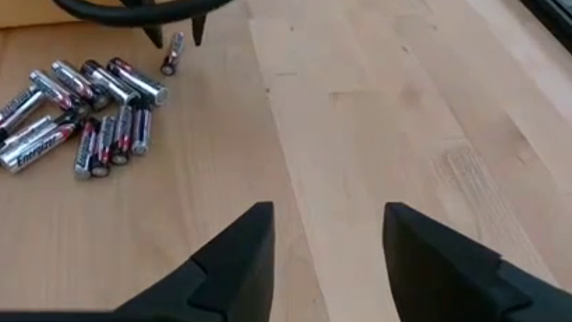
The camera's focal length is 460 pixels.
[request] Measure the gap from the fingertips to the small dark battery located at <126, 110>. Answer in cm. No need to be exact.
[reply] 22 cm
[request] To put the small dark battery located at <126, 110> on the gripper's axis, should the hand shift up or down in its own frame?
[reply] down
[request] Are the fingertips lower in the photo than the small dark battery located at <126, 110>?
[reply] yes
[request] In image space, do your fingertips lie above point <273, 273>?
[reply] yes
